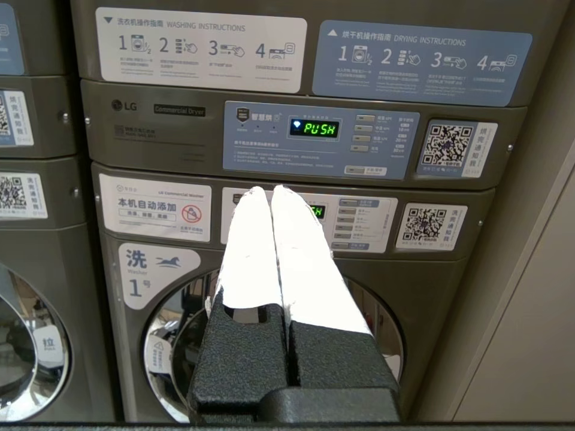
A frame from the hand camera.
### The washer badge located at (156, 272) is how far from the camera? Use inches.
28.0 in

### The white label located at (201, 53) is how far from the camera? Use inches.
20.9 in

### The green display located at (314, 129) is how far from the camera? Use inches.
22.4 in

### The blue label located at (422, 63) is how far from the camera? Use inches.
20.6 in

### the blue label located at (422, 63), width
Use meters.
0.096 m

